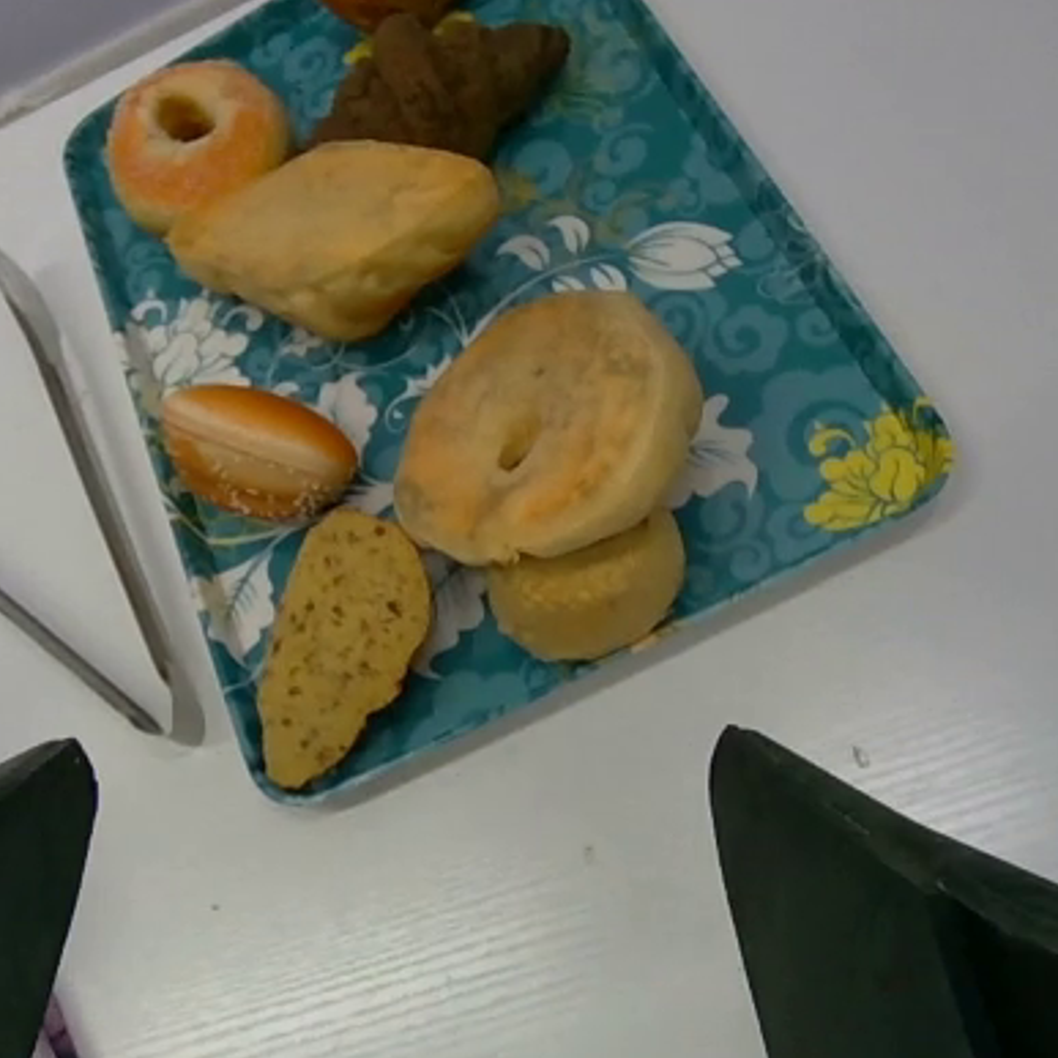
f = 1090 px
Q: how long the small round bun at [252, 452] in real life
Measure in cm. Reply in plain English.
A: Maybe 7.3 cm.
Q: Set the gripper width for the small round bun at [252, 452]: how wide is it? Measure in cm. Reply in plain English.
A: 4.5 cm wide.
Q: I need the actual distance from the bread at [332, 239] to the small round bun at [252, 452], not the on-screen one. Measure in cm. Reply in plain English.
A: Straight line: 8.6 cm.
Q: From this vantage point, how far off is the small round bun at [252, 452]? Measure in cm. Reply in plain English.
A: 38.4 cm, roughly.
